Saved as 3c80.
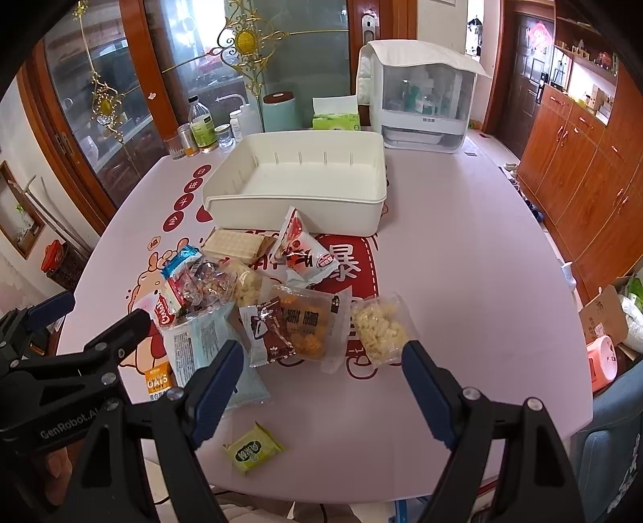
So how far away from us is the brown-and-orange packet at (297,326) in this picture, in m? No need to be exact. 0.27
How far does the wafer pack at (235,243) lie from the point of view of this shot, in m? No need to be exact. 0.39
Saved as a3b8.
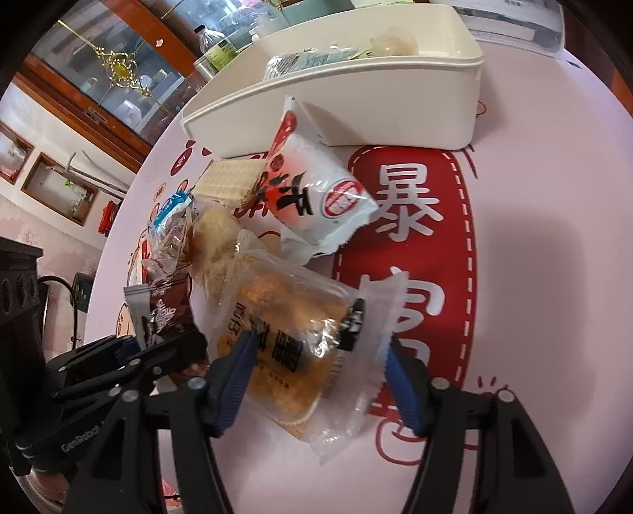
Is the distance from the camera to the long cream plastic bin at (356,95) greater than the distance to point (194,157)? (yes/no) no
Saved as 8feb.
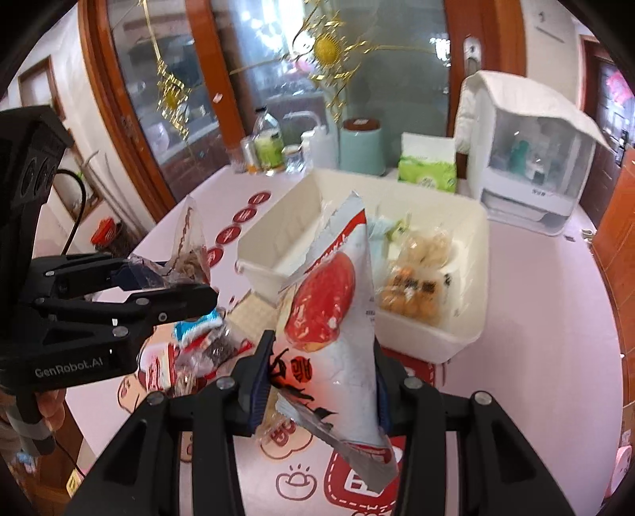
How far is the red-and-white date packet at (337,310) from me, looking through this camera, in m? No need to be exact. 0.07
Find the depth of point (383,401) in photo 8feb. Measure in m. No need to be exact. 0.06
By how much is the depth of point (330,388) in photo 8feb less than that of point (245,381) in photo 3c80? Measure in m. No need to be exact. 0.19
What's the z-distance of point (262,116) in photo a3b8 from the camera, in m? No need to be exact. 0.18
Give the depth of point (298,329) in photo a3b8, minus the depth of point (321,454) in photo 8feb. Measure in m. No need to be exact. -0.10
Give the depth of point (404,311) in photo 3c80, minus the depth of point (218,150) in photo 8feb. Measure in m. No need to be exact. -0.82
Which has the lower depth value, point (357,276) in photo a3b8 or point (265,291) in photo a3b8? point (265,291) in photo a3b8
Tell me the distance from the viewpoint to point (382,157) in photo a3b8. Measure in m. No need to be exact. 0.18
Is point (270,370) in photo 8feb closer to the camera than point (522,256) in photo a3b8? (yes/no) yes
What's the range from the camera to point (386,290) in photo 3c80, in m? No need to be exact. 0.34
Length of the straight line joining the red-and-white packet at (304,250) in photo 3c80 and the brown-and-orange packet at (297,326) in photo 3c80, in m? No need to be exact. 0.09
